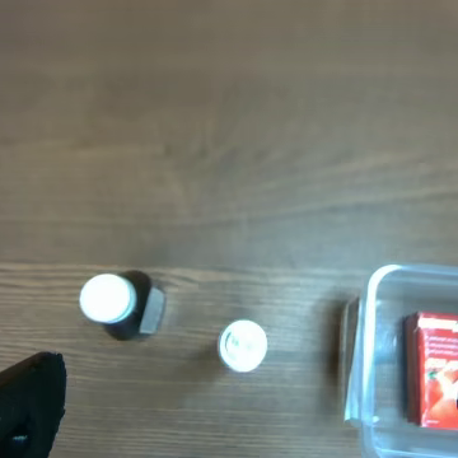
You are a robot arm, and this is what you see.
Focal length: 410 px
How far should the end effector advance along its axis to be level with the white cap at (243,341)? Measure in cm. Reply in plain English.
Roughly 20.5 centimeters.
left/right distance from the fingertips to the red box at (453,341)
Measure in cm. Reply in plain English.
Best guess: 15.6 centimeters to the right.
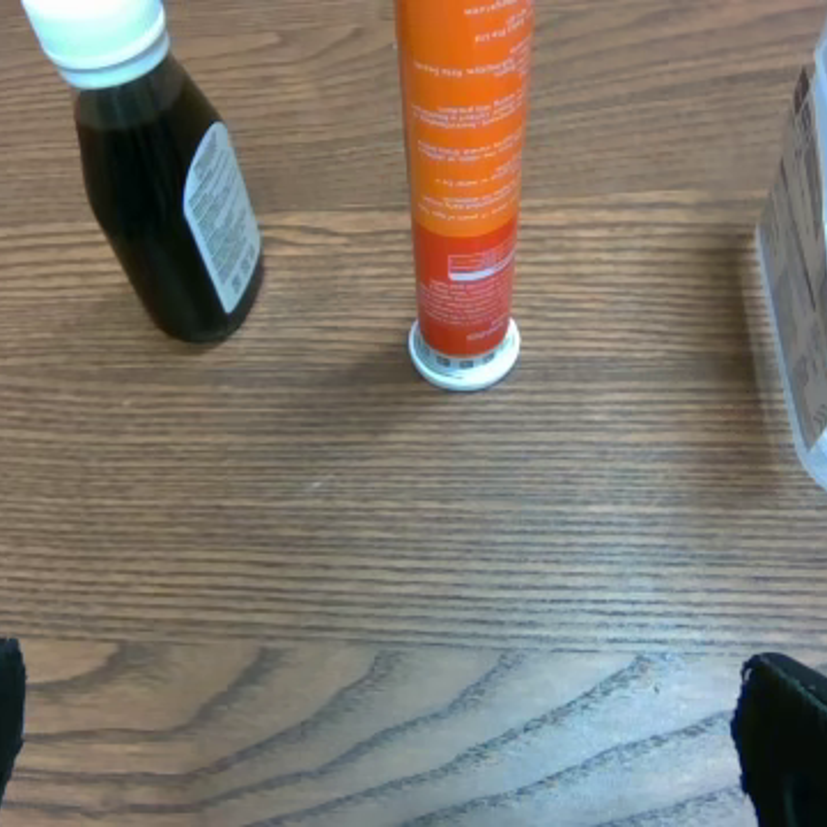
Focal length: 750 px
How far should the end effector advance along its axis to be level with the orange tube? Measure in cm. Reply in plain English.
Roughly 8.3 centimeters.
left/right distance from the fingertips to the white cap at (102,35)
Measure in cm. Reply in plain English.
Best guess: 6.2 centimeters to the left.
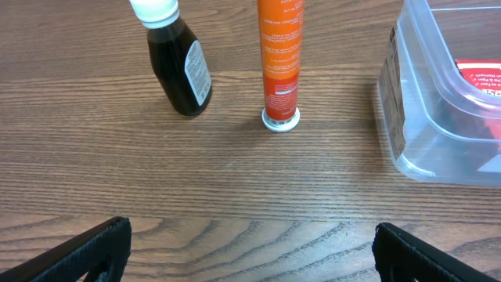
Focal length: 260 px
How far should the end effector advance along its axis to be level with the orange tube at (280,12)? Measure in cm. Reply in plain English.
Roughly 8.4 centimeters.
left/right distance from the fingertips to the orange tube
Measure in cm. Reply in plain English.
Best guess: 1.6 centimeters to the right.
